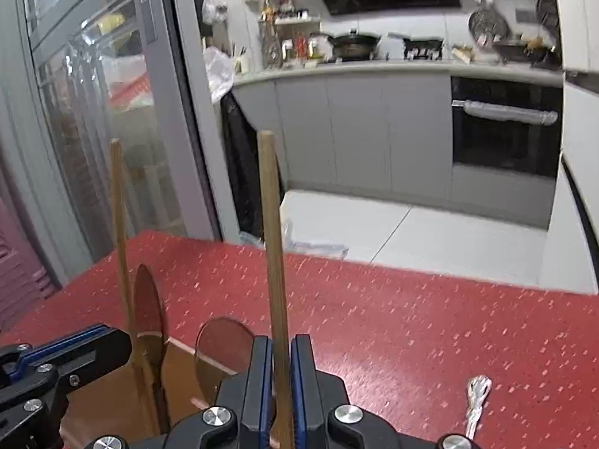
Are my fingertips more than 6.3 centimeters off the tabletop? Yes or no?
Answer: yes
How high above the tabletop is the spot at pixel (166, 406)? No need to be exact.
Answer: approximately 11 centimeters
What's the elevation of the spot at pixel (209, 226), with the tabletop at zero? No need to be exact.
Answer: approximately 2 centimeters
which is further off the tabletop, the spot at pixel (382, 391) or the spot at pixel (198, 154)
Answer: the spot at pixel (198, 154)
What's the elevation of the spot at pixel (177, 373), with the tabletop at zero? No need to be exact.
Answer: approximately 12 centimeters
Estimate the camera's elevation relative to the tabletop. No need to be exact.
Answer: approximately 25 centimeters
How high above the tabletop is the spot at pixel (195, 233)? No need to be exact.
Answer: approximately 0 centimeters
